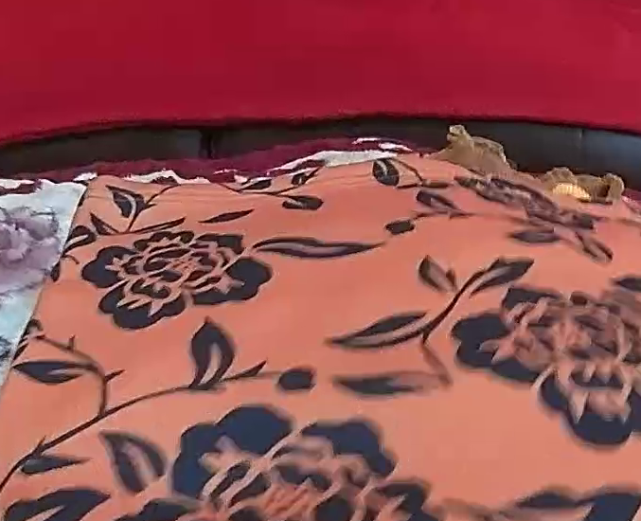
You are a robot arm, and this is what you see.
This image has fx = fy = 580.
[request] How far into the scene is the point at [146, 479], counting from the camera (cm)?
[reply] 12.9
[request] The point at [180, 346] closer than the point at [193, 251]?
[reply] yes
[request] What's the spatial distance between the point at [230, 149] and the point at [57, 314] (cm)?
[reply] 29.9
